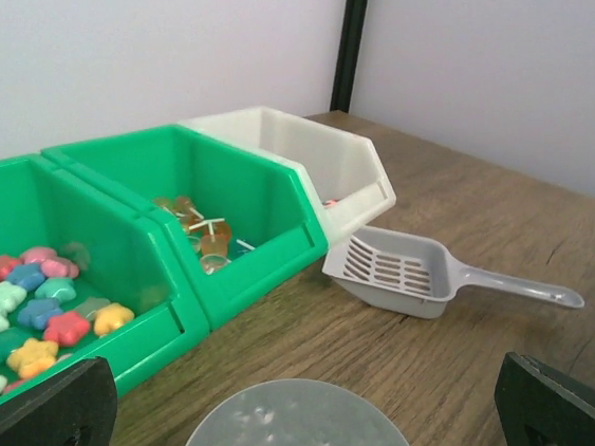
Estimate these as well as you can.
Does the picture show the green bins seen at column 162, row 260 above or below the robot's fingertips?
Above
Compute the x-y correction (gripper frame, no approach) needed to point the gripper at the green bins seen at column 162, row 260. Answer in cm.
8 centimetres to the left / 4 centimetres down
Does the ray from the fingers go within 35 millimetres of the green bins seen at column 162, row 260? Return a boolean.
False
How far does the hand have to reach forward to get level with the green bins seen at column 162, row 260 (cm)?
~12 centimetres
